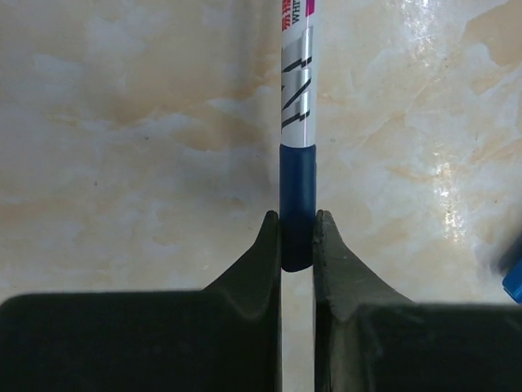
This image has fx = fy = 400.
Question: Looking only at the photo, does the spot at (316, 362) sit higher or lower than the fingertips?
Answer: lower

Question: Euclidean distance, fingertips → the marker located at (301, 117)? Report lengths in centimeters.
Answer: 4.7

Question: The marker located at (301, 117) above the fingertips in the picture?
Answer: yes

